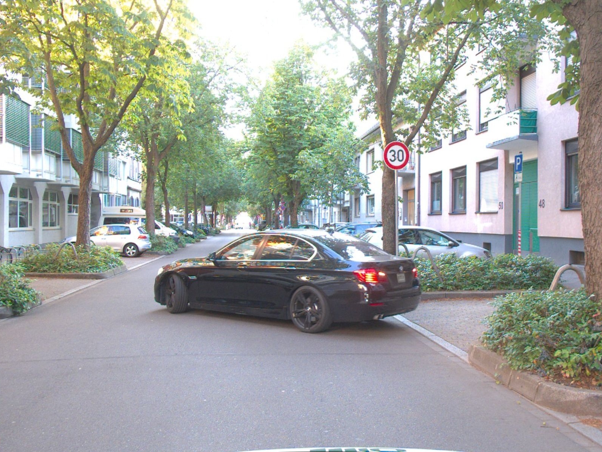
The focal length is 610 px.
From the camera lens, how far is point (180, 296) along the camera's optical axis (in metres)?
10.4

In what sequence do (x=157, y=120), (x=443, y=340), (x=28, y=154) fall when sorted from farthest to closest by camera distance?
1. (x=157, y=120)
2. (x=28, y=154)
3. (x=443, y=340)

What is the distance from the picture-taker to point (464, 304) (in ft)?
37.6

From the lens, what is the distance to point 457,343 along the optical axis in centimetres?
803

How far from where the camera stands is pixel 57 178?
103ft

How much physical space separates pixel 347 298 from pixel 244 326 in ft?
5.70

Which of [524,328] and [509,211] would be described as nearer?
[524,328]

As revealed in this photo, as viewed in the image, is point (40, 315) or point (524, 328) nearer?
point (524, 328)

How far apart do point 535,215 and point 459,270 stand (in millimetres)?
8109

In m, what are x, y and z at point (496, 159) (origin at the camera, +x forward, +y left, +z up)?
(22.40, -7.30, 2.38)

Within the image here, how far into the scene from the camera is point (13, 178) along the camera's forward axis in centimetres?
2864

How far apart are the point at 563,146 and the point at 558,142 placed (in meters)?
0.29

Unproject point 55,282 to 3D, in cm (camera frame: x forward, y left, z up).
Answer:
(1642, 651, -143)

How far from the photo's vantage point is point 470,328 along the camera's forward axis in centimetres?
891

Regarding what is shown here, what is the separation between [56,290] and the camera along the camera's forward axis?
47.8 ft

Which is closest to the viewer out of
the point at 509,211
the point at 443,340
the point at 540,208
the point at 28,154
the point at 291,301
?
the point at 443,340

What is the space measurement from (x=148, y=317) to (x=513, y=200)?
15.2 meters

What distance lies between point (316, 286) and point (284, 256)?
45.3 inches

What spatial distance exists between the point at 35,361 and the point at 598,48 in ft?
22.2

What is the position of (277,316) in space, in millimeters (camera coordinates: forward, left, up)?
(9100, 341, -1295)

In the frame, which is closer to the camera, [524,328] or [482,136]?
[524,328]

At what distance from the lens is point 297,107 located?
117 ft

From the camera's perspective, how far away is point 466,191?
82.6 ft
